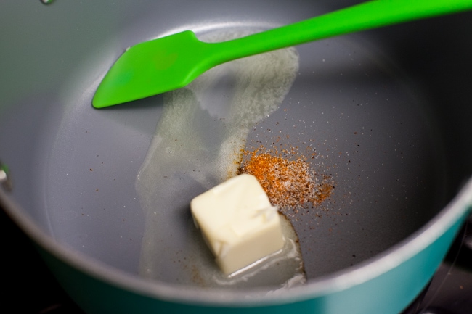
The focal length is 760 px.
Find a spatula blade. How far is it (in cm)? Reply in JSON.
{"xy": [150, 69], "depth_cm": 43.6}
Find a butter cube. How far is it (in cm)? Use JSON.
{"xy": [237, 222], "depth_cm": 36.0}
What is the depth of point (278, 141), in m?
0.416
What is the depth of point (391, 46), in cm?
45.9
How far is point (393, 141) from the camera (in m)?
0.416
